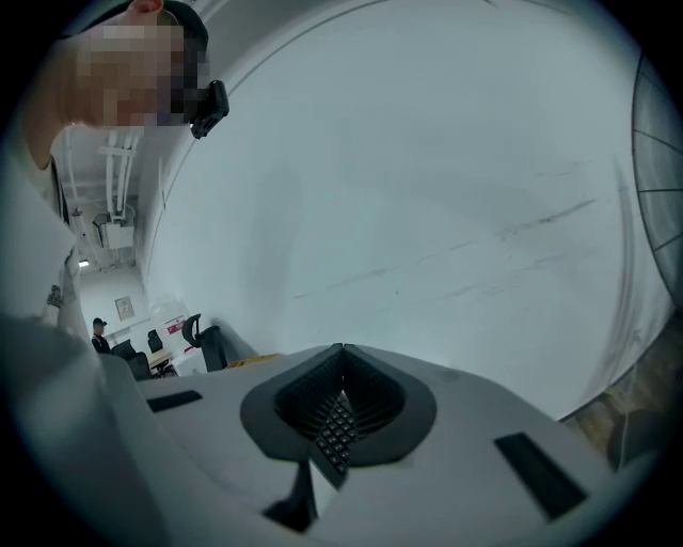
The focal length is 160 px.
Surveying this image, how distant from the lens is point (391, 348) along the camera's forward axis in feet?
1.360

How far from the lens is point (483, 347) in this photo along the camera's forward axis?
0.322 metres

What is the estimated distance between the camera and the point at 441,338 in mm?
362

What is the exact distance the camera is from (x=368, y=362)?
0.081 meters

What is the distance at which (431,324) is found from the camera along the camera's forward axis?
0.368 metres

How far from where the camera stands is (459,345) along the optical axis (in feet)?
1.137

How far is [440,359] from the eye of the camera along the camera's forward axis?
369 millimetres

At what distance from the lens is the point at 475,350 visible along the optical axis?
33.1cm

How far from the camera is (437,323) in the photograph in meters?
0.362
